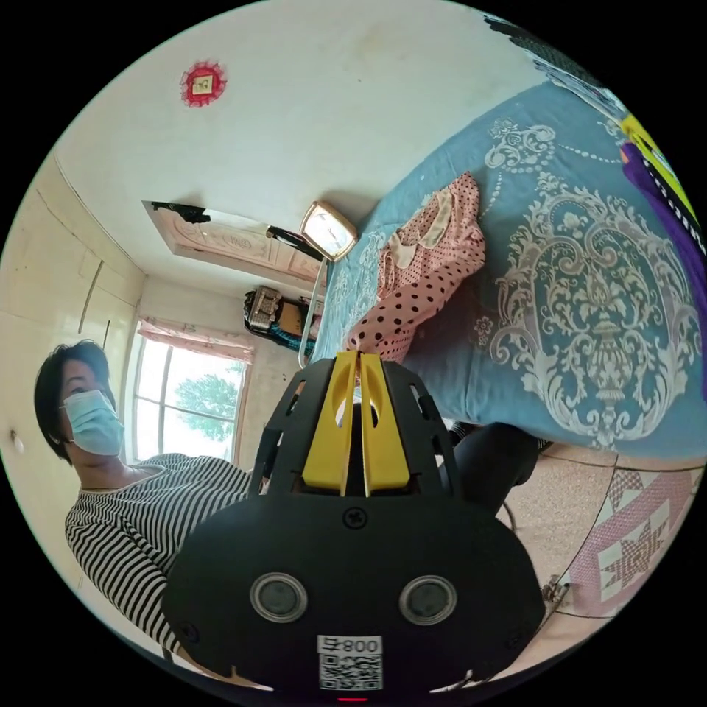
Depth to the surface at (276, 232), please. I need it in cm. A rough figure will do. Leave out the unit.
171
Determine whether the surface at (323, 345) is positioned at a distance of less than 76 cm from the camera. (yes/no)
No.
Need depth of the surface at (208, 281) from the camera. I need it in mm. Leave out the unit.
3058
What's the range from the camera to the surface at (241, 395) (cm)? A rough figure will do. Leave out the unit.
387
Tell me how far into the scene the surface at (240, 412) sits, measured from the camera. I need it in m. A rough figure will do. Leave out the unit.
3.87
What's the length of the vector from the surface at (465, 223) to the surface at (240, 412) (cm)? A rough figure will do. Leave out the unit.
462
